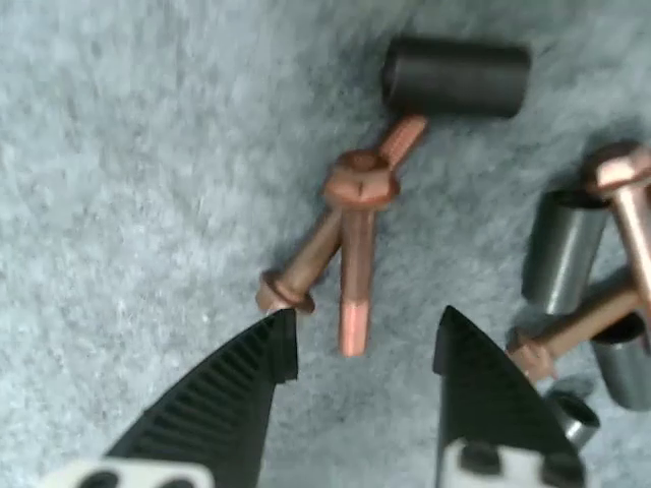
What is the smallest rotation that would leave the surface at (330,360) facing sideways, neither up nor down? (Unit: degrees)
About 90 deg

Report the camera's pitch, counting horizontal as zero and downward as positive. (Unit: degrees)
About 65 deg

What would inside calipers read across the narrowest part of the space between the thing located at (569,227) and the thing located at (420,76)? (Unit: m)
About 0.030m

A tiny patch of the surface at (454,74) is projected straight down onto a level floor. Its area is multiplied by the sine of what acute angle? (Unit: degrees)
About 84 deg

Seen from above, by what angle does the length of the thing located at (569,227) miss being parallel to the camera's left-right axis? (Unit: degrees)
About 87 deg

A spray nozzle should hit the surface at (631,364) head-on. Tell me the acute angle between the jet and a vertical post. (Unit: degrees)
About 8 deg

